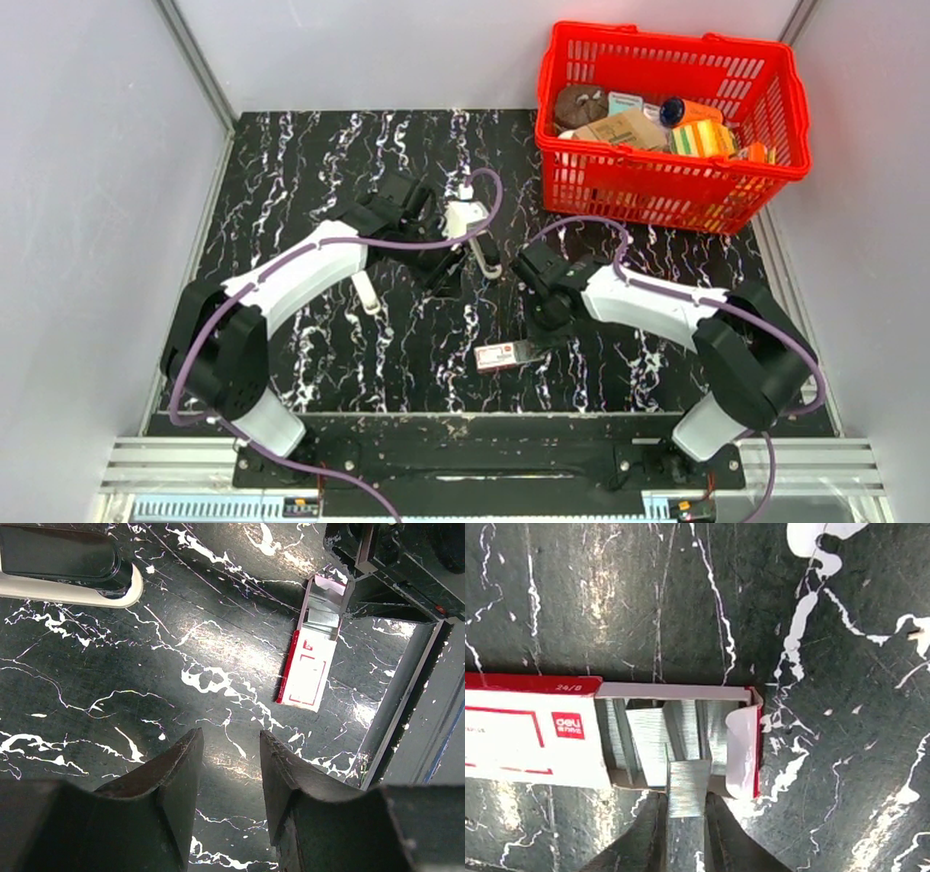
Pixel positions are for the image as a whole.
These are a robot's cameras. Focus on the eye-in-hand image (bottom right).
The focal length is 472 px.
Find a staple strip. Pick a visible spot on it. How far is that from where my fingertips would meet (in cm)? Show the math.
Where the fingertips would meet: at (688, 809), depth ~ 14.9 cm
Staple strip: at (690, 782), depth ~ 14.8 cm
Ahead = object depth - fingertip depth = 14.8 - 14.9 = -0.1 cm
Right of the fingertips ~ 0.0 cm
Down from the fingertips ~ -0.9 cm
Distance = sqrt(ahead**2 + right**2 + down**2) = sqrt((-0.1)**2 + 0.0**2 + (-0.9)**2) = 0.9 cm
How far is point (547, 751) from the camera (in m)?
0.16
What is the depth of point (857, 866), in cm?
18.3
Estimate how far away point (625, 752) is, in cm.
15.5
